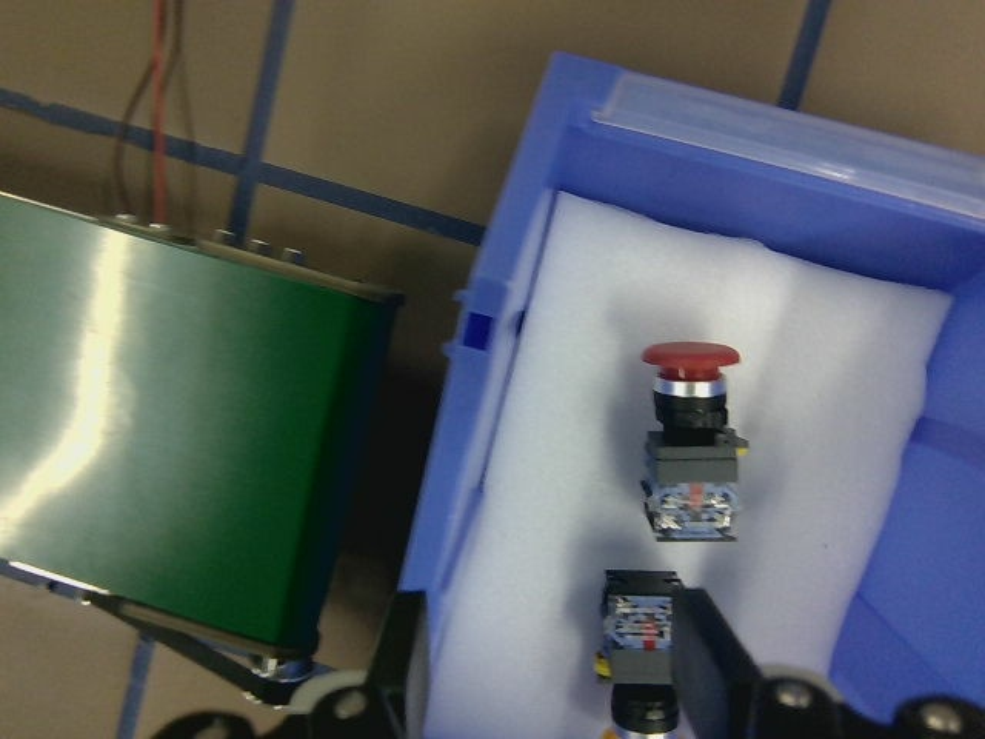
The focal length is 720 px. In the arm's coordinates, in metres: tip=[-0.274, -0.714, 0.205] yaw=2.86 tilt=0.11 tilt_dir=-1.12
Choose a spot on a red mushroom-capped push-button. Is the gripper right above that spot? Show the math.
Red mushroom-capped push-button: at (682, 361)
Where the gripper would land: (551, 486)
Error right in the image: about 0.053 m
Error up in the image: about 0.056 m
Image right, in the arm's axes = (cos(yaw), sin(yaw)) = (cos(2.86), sin(2.86)) = (-0.961, 0.278)
Image up, in the arm's axes = (-sin(yaw), cos(yaw)) = (-0.278, -0.961)
Move = error right * image right + error up * image up = 0.053 * (-0.961, 0.278) + 0.056 * (-0.278, -0.961) = (-0.067, -0.039) m
New position = tip + move = (-0.274, -0.714) + (-0.067, -0.039) = (-0.341, -0.753) m
Distance to move = sqrt((-0.067)^2 + (-0.039)^2) = 0.078 m
Lined up (within 0.02 m)? 0.078 >= 0.02, so no
